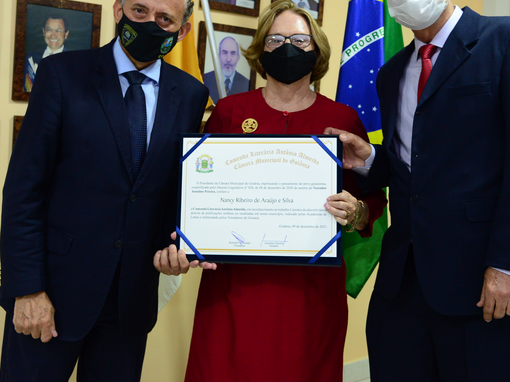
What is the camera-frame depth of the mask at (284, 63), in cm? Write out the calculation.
Edges: (259, 59), (316, 59)
True span across the view ≈ 15.5 cm
Span in pixels = 316 − 259 = 57 px
Focal length ≈ 680 px
Depth = focal length × true span / span in pixels = 680 × 15.5 / 57 = 184.9 cm
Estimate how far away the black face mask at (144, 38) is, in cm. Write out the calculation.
Edges: (118, 34), (178, 34)
True span across the view ≈ 14.4 cm
Span in pixels = 178 − 118 = 60 px
Depth = focal length × true span / span in pixels = 680 × 14.4 / 60 = 163.2 cm
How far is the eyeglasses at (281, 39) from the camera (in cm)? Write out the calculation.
Edges: (264, 41), (311, 41)
True span across the view ≈ 13.0 cm
Span in pixels = 311 − 264 = 47 px
Depth = focal length × true span / span in pixels = 680 × 13.0 / 47 = 188.1 cm
